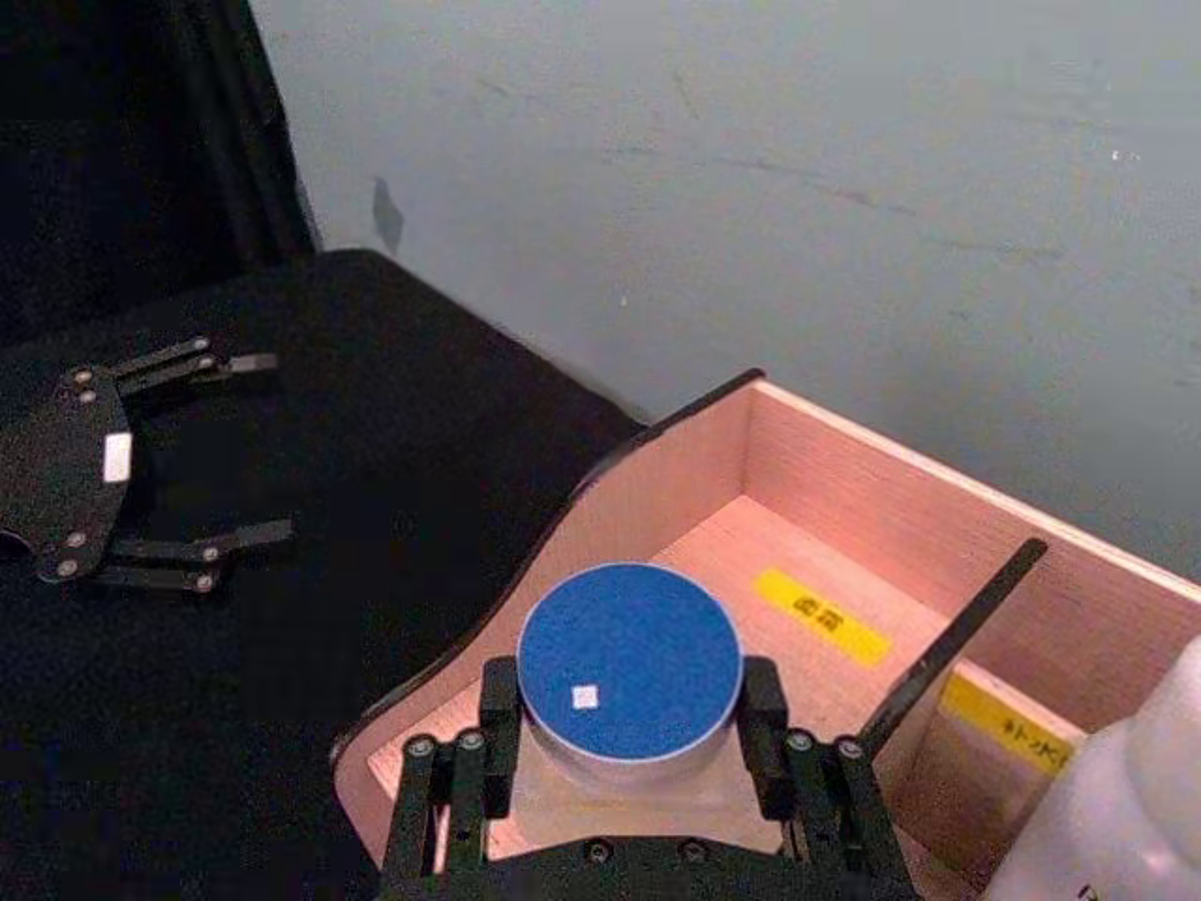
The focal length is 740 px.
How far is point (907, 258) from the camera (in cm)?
29.8
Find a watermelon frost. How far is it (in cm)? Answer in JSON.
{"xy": [1126, 809], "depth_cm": 11.9}
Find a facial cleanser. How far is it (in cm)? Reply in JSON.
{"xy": [629, 657], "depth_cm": 14.8}
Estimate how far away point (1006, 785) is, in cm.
19.0
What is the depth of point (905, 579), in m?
0.256
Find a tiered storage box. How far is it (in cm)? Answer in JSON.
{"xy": [845, 472], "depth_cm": 25.6}
